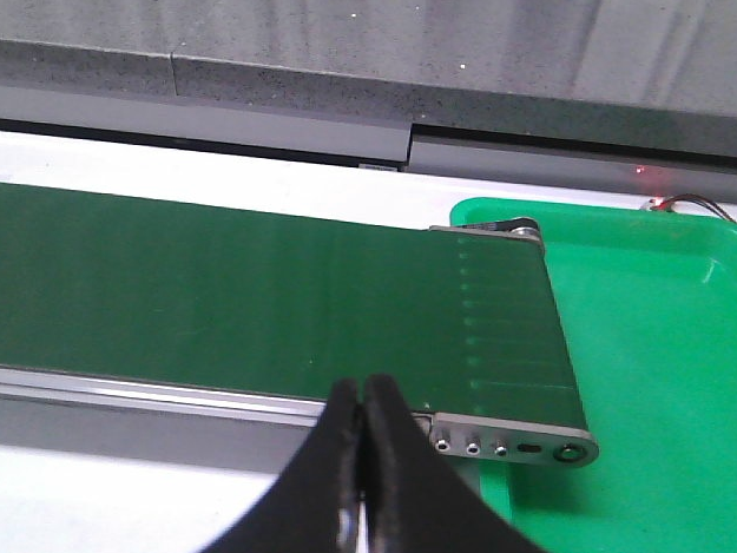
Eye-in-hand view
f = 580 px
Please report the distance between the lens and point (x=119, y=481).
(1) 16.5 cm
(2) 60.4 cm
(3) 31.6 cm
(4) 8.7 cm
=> (3)
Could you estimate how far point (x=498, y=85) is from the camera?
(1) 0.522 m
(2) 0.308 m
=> (1)
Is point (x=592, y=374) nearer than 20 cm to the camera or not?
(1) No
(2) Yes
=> (1)
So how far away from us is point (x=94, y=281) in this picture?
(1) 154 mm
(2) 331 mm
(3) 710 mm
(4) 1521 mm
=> (2)
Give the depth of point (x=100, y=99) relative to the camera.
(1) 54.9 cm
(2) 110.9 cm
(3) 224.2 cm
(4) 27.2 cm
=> (1)
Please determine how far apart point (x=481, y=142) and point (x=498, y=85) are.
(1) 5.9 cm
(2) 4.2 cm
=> (1)
